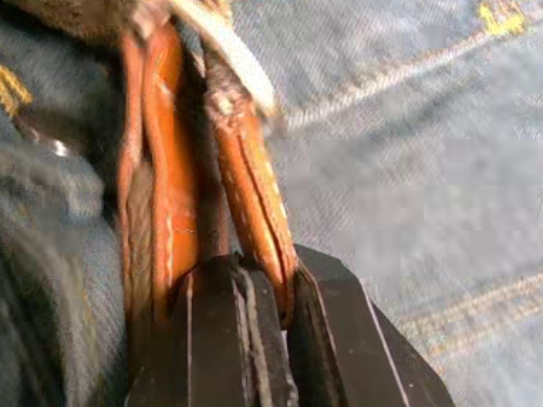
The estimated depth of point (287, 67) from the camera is 13.8 centimeters.
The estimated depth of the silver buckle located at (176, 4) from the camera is 8.8 centimeters.
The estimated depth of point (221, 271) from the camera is 8.0 centimeters.
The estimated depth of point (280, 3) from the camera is 14.4 centimeters.
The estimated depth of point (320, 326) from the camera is 7.1 centimeters.
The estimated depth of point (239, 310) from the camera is 7.2 centimeters.
